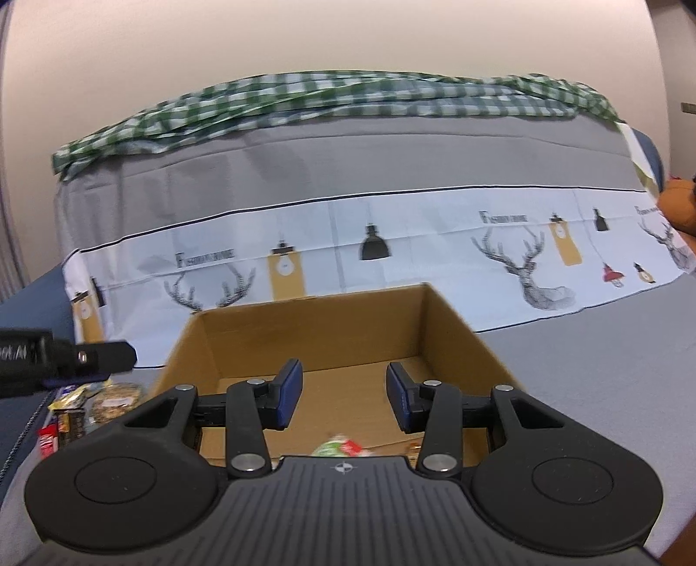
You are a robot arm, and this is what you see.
Question: what is distance between the white deer-print cloth seen at (391, 248) and the green checked blanket seen at (348, 98)
I need it in centimeters. Answer in a sentence.
Answer: The distance is about 31.6 centimetres.

Question: Based on this photo, what's the distance between pixel (617, 321) and pixel (185, 201), in centimeters? Tell me briefly.
Answer: Approximately 85.1 centimetres.

Question: What's the depth to the white deer-print cloth seen at (391, 248), in centimeters? Tell me briefly.
Answer: Maybe 60.0 centimetres.

Question: Please report how much more distance separates the camera from the green checked blanket seen at (348, 98) than from pixel (88, 405). I need it in centimeters. Tell me briefly.
Answer: 19.8 centimetres.

Question: quick q: pixel (617, 321) under 70 centimetres from the cam?
Answer: yes

Question: From where this photo was taken, how far away is pixel (185, 201), in centimeters? Tell me briefly.
Answer: Roughly 55.8 centimetres.

Question: Depth estimate for pixel (280, 136), please. I need it in centimeters. Answer in a sentence.
Answer: The camera is 56.3 centimetres from pixel (280, 136).

